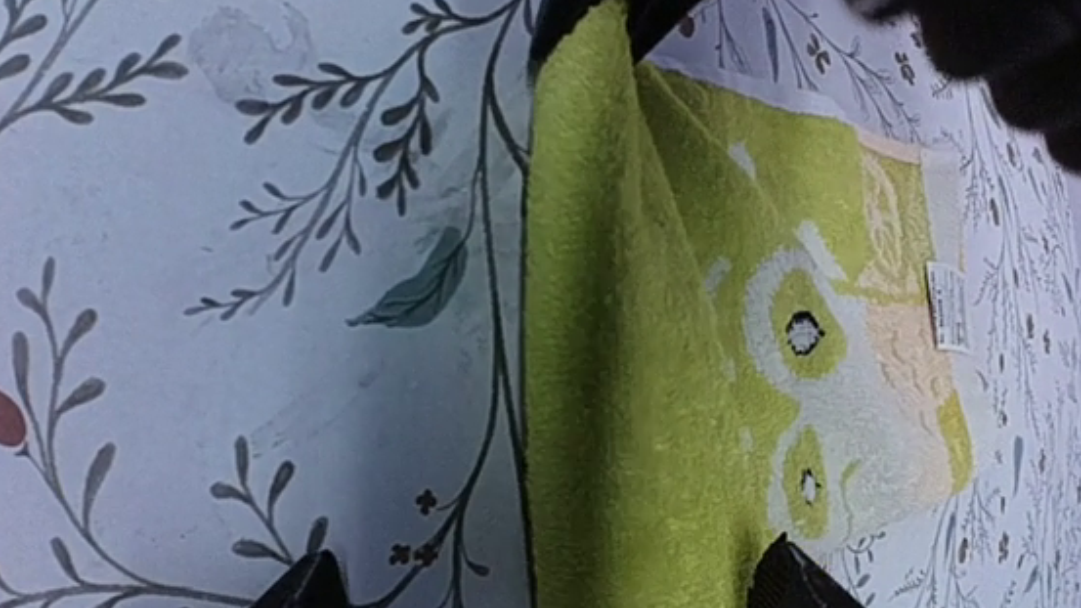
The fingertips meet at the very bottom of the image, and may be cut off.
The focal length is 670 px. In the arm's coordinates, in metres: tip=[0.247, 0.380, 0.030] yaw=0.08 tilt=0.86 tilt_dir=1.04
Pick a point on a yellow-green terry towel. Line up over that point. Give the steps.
Yellow-green terry towel: pixel (747, 347)
Going straight down, the gripper lands at: (478, 557)
Error right in the image ≈ 0.057 m
Error up in the image ≈ 0.039 m
Image right, in the arm's axes = (cos(yaw), sin(yaw)) = (cos(0.08), sin(0.08)) = (0.997, 0.080)
Image up, in the arm's axes = (-sin(yaw), cos(yaw)) = (-0.080, 0.997)
Move = error right * image right + error up * image up = 0.057 * (0.997, 0.080) + 0.039 * (-0.080, 0.997) = (0.054, 0.043) m
Goal = tip + move = (0.247, 0.380) + (0.054, 0.043) = (0.301, 0.423) m
Length of the move = sqrt(0.054^2 + 0.043^2) = 0.069 m
Lined up before the move (within 0.02 m)? 0.069 >= 0.02, so no
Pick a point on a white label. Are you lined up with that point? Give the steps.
White label: pixel (949, 302)
Going straight down, the gripper lands at: (478, 557)
Error right in the image ≈ 0.187 m
Error up in the image ≈ 0.055 m
Image right, in the arm's axes = (cos(yaw), sin(yaw)) = (cos(0.08), sin(0.08)) = (0.997, 0.080)
Image up, in the arm's axes = (-sin(yaw), cos(yaw)) = (-0.080, 0.997)
Move = error right * image right + error up * image up = 0.187 * (0.997, 0.080) + 0.055 * (-0.080, 0.997) = (0.182, 0.070) m
Goal = tip + move = (0.247, 0.380) + (0.182, 0.070) = (0.429, 0.450) m
Length of the move = sqrt(0.182^2 + 0.070^2) = 0.195 m
Lined up (within 0.02 m)? 0.195 >= 0.02, so no
